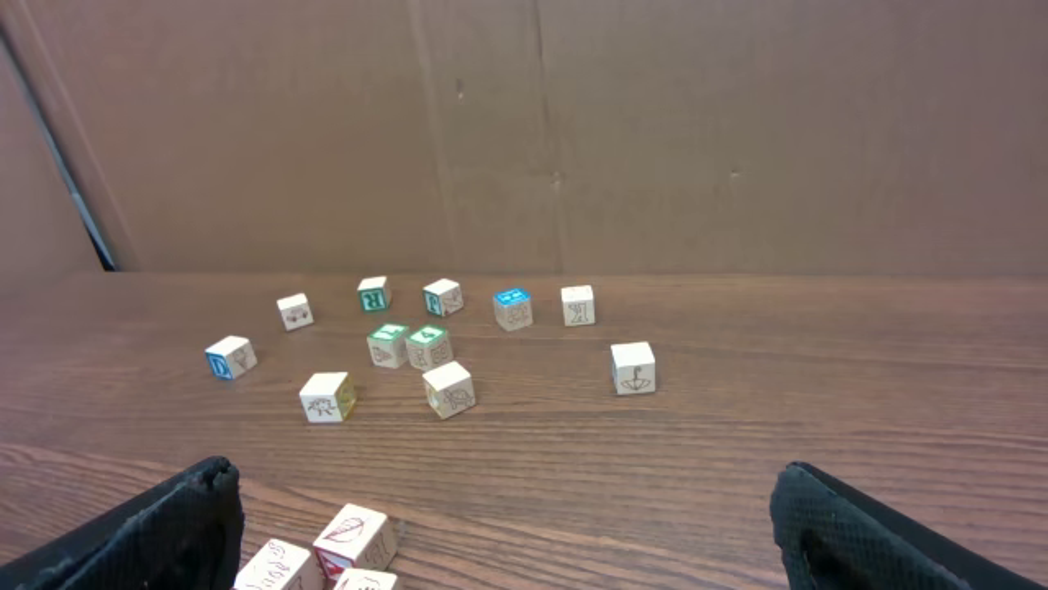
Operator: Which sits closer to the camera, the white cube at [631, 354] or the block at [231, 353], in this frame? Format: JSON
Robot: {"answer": "white cube"}
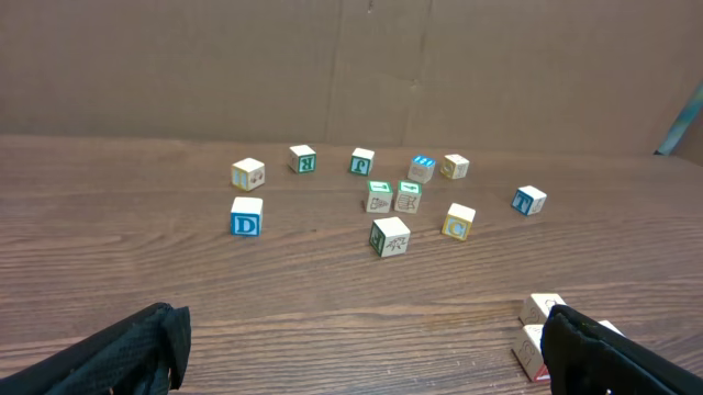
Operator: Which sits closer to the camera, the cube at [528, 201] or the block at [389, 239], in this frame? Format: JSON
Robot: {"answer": "block"}
